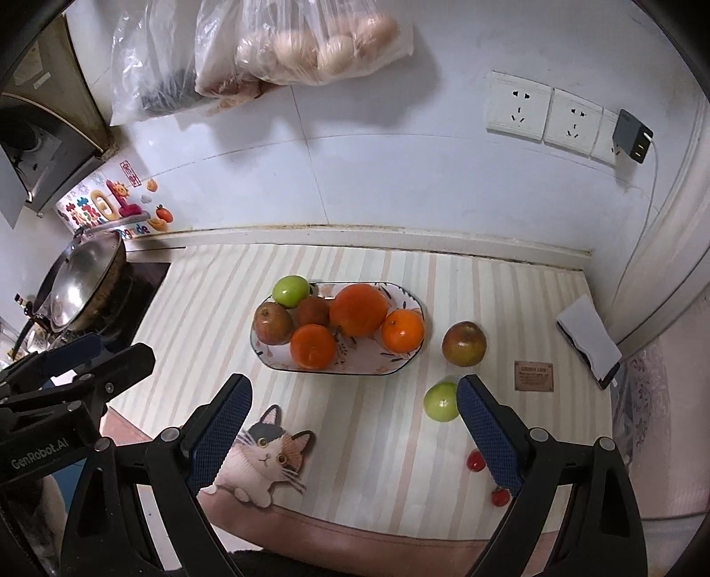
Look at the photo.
**Question:** The orange at (403, 329) width (centimetres)?
**Answer:** 5.8

**Question:** Please tell me the depth of the orange at (403, 329) as seen from the camera. I need it in centimetres.
**Answer:** 36.7

